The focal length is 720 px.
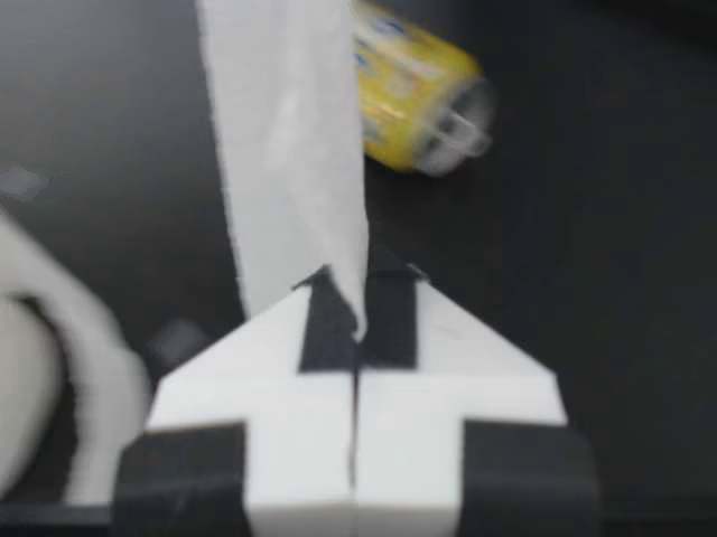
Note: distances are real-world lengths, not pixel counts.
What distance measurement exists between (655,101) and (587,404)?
0.18m

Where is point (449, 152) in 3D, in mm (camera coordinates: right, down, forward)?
(49, -65, 367)

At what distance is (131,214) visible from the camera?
40.0cm

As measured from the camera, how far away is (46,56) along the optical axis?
49.6cm

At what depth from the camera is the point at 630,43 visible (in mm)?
399

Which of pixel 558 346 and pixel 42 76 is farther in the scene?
pixel 42 76

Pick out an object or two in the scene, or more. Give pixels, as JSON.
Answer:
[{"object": "sheet", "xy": [286, 145]}]

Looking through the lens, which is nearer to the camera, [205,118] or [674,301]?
[674,301]

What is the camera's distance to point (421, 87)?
0.34 meters

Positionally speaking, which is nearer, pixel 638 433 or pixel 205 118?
pixel 638 433

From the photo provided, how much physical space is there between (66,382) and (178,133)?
0.16m

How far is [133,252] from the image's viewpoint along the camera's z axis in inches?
15.12

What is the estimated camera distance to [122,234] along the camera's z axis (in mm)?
392

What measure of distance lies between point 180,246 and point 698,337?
0.831 feet

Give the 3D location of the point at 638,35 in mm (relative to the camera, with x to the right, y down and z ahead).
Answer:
(159, -138, 401)

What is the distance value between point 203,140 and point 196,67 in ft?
0.22

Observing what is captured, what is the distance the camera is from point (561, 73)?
1.299 ft

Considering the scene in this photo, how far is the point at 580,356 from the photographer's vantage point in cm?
30.5
